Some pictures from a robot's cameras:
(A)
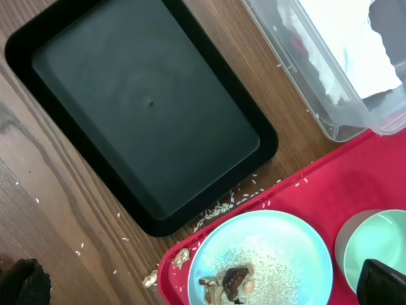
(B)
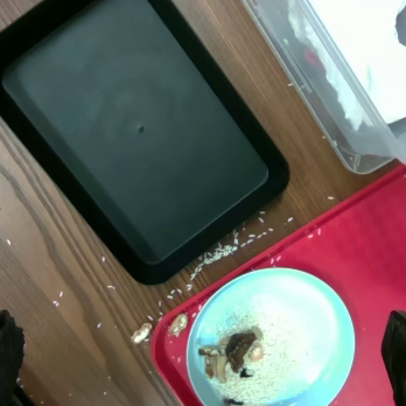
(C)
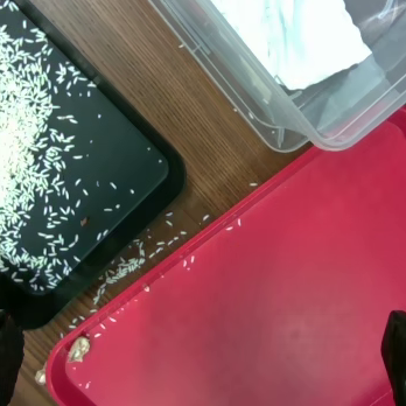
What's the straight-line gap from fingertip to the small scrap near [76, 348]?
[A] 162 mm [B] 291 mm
B

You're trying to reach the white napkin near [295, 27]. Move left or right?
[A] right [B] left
A

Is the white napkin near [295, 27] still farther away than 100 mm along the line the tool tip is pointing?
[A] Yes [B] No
A

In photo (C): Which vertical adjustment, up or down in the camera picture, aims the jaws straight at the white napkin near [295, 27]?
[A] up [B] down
A

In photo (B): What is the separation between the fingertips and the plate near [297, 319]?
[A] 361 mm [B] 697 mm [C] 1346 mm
A

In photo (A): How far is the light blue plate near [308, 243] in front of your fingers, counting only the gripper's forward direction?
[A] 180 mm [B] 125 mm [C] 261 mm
C

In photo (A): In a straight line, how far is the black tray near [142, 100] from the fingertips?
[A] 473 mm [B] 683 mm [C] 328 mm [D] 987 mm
C

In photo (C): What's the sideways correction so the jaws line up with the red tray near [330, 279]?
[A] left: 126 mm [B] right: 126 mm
B

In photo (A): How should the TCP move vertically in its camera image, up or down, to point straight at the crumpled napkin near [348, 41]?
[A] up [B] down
A

